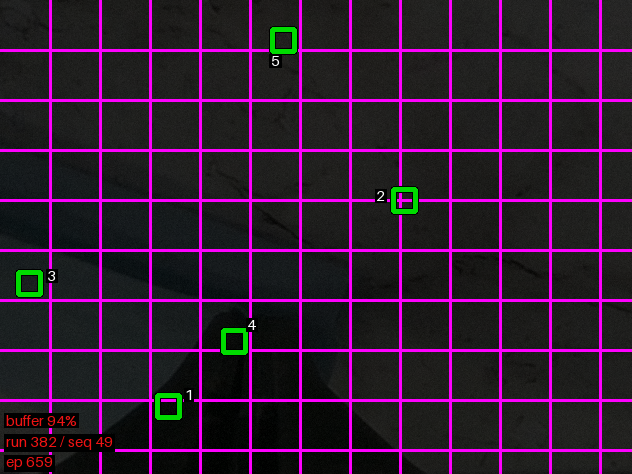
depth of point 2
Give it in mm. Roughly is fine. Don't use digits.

one hundred fifty-one millimetres

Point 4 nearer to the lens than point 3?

yep

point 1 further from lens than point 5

nope

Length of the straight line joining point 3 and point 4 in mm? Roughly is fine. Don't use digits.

eighty-one millimetres

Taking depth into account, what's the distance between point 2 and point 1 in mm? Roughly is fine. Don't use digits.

sixty-eight millimetres

